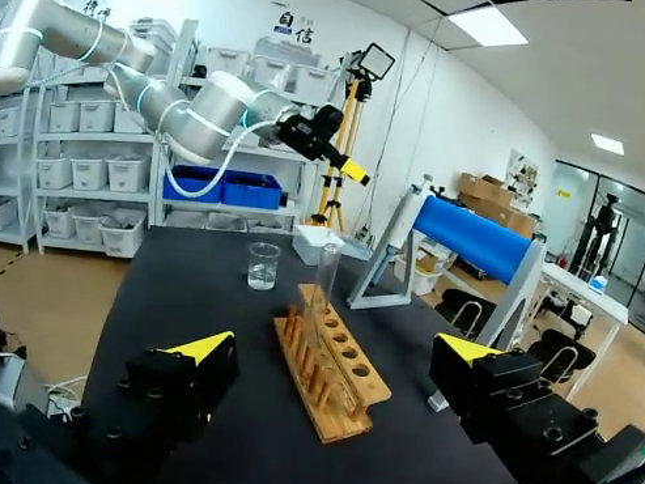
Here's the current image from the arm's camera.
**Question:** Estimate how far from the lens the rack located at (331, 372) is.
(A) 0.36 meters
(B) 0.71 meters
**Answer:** (A)

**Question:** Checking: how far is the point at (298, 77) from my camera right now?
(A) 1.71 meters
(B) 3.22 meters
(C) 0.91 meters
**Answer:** (A)

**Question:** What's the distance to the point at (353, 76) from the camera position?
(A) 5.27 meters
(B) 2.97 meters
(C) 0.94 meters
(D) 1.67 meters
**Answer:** (D)

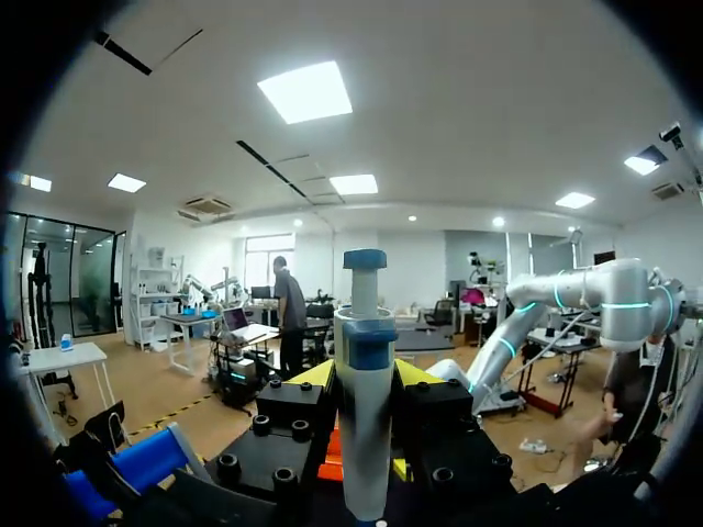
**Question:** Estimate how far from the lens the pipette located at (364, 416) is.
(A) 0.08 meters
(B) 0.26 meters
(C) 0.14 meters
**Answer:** (A)

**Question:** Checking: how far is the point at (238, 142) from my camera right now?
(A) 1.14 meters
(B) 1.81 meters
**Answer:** (B)

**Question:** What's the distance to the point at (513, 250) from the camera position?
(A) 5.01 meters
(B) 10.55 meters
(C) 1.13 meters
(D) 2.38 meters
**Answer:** (A)

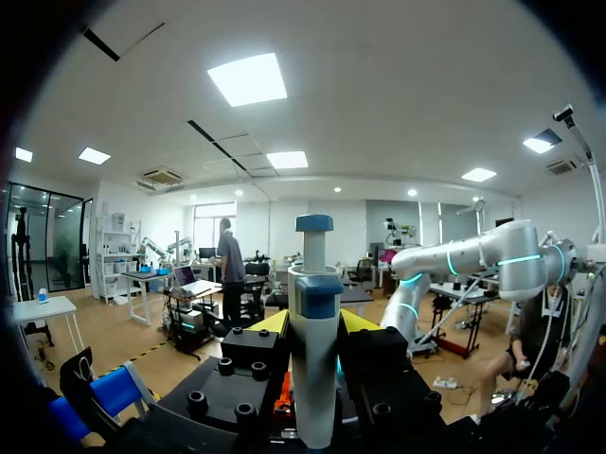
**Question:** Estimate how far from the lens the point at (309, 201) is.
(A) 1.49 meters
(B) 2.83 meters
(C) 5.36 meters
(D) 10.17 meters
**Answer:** (C)

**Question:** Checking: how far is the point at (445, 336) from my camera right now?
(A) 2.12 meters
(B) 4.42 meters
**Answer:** (A)

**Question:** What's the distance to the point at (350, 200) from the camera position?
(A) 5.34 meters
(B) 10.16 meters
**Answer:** (A)

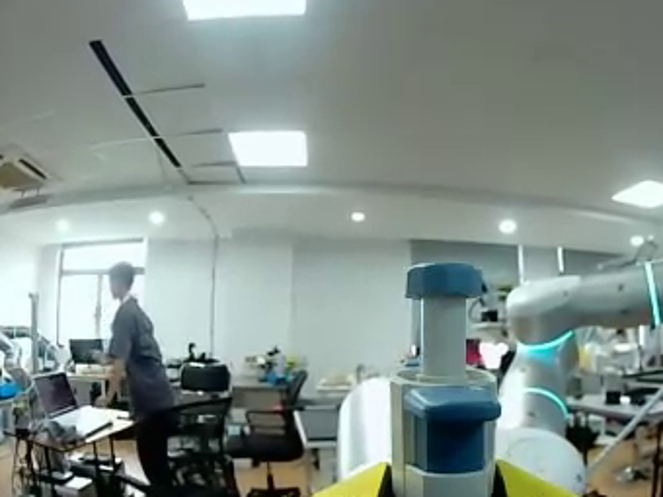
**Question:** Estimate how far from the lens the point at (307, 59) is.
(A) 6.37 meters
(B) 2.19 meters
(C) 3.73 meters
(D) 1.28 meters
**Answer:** (B)

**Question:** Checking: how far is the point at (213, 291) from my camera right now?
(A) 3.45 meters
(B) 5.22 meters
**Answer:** (B)

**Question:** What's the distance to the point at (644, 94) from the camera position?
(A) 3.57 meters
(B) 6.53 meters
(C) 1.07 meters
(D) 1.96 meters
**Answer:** (D)

